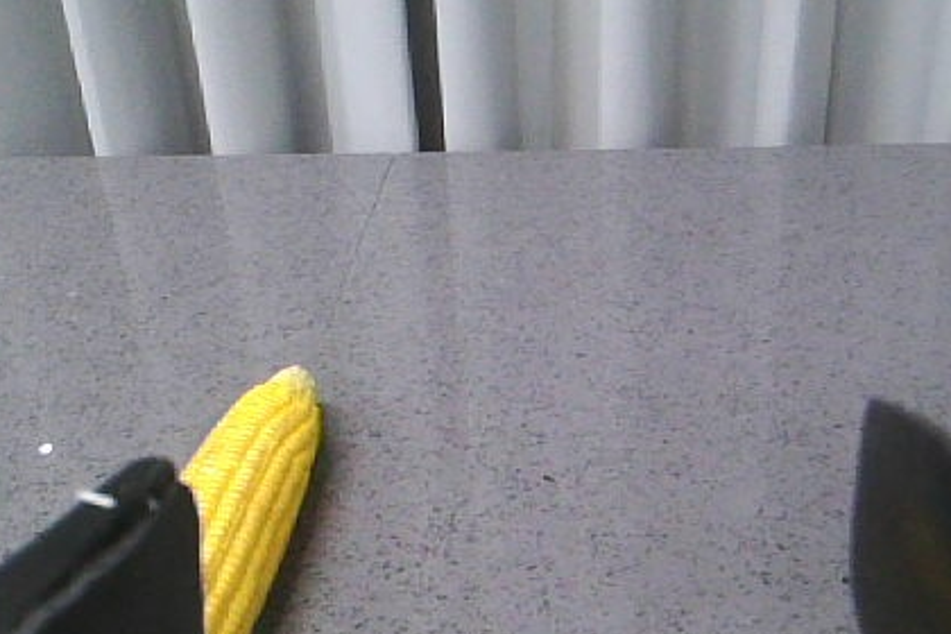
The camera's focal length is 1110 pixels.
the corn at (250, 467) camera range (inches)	16.9
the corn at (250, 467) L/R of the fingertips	left
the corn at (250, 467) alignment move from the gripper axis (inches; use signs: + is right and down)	-4.1, 6.6
